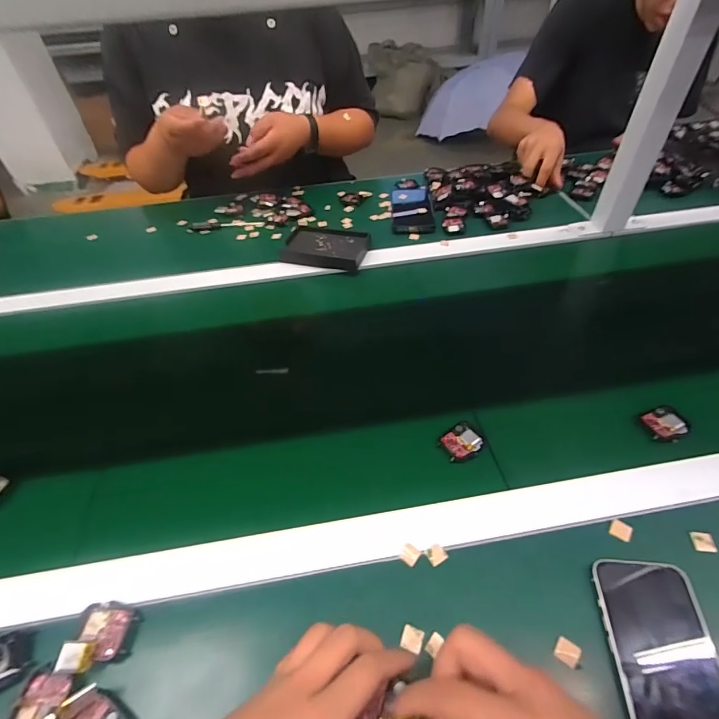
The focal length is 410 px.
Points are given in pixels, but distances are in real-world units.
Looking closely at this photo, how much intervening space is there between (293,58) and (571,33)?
69.0 cm

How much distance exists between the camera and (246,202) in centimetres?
83.2

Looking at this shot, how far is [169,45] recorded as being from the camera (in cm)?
76.8

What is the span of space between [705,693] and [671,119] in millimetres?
675

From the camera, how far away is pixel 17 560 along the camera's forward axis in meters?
0.426

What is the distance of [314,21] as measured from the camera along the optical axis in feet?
2.640

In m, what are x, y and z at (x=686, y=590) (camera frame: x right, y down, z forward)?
(0.259, 0.183, 0.323)

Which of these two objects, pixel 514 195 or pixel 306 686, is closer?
pixel 306 686

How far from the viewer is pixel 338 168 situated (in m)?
1.061

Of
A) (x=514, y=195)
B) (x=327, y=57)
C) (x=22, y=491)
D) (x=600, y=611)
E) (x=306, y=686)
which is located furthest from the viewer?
(x=327, y=57)

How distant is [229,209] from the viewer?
0.807 metres

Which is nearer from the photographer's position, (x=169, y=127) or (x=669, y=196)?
(x=169, y=127)

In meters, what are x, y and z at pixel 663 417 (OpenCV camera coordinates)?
(0.328, 0.062, 0.440)

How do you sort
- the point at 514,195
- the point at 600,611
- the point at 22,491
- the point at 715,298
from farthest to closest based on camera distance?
1. the point at 514,195
2. the point at 715,298
3. the point at 22,491
4. the point at 600,611

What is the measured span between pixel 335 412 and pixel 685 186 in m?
0.825

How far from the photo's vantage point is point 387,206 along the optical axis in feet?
2.636

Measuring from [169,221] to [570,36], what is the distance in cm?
103.3

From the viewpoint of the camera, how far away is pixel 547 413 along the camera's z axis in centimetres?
48.7

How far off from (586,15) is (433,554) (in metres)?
1.222

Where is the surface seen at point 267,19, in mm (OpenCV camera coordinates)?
(-173, -639, 764)

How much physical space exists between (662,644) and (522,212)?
65.0cm

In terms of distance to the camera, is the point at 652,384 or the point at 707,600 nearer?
the point at 707,600

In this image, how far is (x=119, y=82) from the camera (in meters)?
0.802
